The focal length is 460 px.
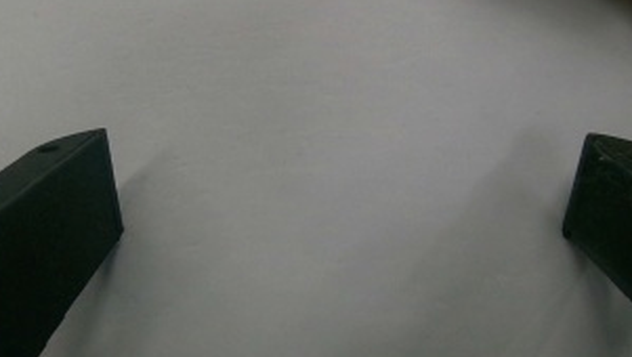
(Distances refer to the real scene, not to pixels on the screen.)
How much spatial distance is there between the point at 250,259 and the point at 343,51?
0.057 m

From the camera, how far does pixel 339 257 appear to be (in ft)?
0.317

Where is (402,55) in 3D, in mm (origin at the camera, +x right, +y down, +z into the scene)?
(22, -32, 116)

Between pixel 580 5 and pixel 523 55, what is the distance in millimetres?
26

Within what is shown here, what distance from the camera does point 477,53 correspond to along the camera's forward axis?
117mm

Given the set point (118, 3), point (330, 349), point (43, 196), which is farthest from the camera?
point (118, 3)

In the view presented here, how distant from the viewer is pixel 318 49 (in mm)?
116

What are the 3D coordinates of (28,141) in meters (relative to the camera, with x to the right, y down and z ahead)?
(-0.066, -0.008, 0.104)

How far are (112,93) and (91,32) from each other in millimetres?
20

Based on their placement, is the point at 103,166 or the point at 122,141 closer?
the point at 103,166

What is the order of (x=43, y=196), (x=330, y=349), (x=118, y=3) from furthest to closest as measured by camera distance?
1. (x=118, y=3)
2. (x=330, y=349)
3. (x=43, y=196)

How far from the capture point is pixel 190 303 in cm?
9.2

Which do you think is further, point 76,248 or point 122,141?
point 122,141

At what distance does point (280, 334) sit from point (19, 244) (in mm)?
49

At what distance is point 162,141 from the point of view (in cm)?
10.5

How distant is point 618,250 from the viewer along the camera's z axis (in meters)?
0.076

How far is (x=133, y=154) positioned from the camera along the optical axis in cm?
10.4

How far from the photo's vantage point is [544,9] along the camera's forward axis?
0.123m

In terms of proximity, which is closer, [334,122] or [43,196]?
[43,196]

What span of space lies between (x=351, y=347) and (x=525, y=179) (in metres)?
0.055

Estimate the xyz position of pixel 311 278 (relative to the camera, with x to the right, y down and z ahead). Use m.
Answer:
(-0.001, 0.021, 0.095)

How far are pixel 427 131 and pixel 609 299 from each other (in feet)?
0.170

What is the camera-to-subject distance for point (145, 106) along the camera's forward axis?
10.8 centimetres
